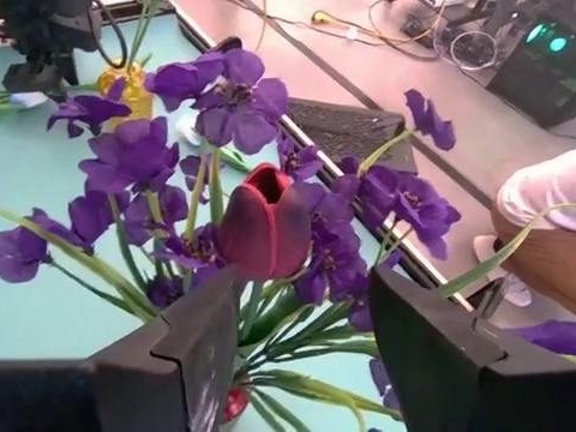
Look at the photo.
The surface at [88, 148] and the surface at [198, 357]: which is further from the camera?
surface at [88, 148]
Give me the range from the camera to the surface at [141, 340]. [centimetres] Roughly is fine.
6
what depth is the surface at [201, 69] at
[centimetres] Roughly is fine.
14
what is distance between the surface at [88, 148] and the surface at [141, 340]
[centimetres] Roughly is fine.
56
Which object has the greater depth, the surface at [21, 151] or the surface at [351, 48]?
surface at [351, 48]
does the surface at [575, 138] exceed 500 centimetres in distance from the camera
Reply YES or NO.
NO
